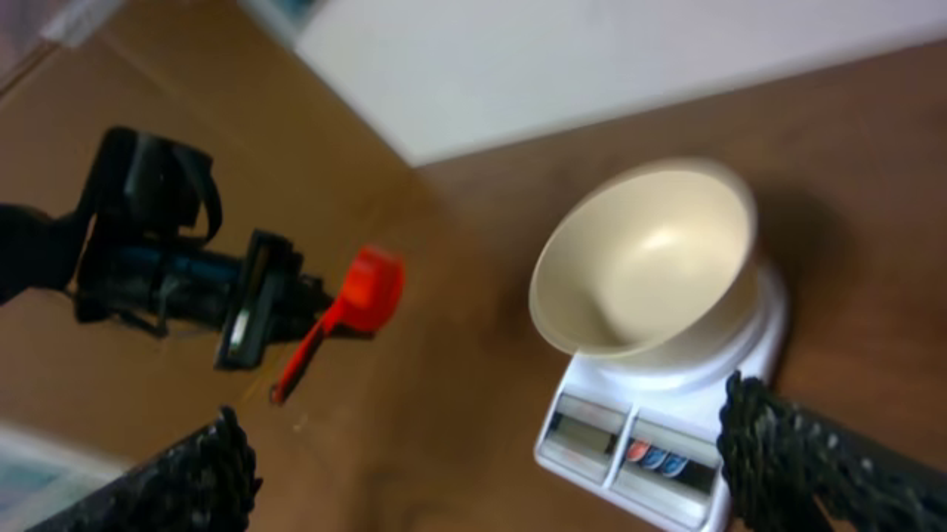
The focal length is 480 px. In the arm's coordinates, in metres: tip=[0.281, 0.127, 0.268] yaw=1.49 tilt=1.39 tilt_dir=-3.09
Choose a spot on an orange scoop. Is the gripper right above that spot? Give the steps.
Orange scoop: pixel (360, 311)
Where the gripper would land: below the picture
Offset right in the picture ≈ -0.159 m
Offset up in the picture ≈ 0.203 m
Picture right, in the arm's axes = (cos(yaw), sin(yaw)) = (cos(1.49), sin(1.49)) = (0.081, 0.997)
Picture up, in the arm's axes = (-sin(yaw), cos(yaw)) = (-0.997, 0.081)
Move = offset right × picture right + offset up × picture up = -0.159 × (0.081, 0.997) + 0.203 × (-0.997, 0.081) = (-0.215, -0.142) m
Goal = tip + move = (0.281, 0.127) + (-0.215, -0.142) = (0.066, -0.015) m
Length of the move = √((-0.215)² + (-0.142)²) = 0.258 m
Lined up (within 0.02 m)? 0.258 ≥ 0.02, so no
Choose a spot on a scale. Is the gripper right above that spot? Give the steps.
Scale: pixel (629, 433)
Where the gripper would land: below the picture
Offset right in the picture ≈ -0.048 m
Offset up in the picture ≈ 0.152 m
Picture right, in the arm's axes = (cos(yaw), sin(yaw)) = (cos(1.49), sin(1.49)) = (0.081, 0.997)
Picture up, in the arm's axes = (-sin(yaw), cos(yaw)) = (-0.997, 0.081)
Move = offset right × picture right + offset up × picture up = -0.048 × (0.081, 0.997) + 0.152 × (-0.997, 0.081) = (-0.155, -0.036) m
Goal = tip + move = (0.281, 0.127) + (-0.155, -0.036) = (0.126, 0.091) m
Length of the move = √((-0.155)² + (-0.036)²) = 0.159 m
Lined up (within 0.02 m)? 0.159 ≥ 0.02, so no
